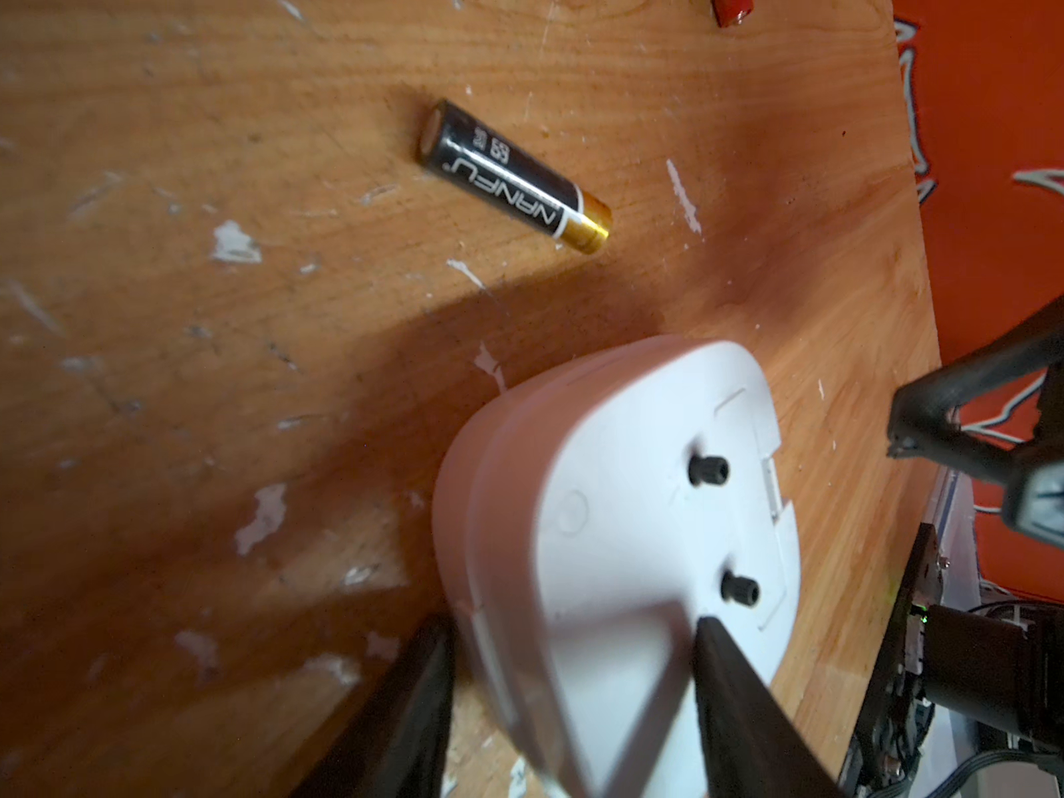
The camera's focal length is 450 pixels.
Taking its longest dimension, the black-and-gold AA battery at pixel (472, 156) measures about 0.049 metres.
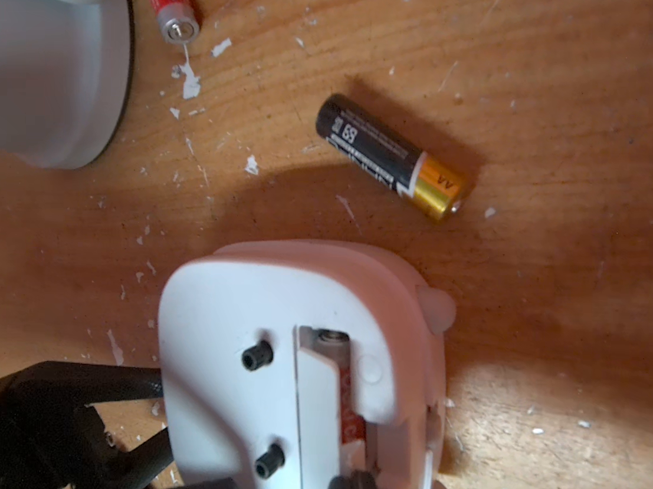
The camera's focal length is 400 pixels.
Taking its longest dimension, the black-and-gold battery at pixel (383, 153) measures about 0.049 metres.
